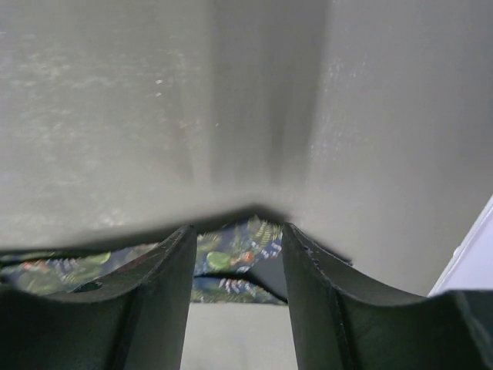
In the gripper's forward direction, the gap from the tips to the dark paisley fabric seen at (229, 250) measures 18 mm.
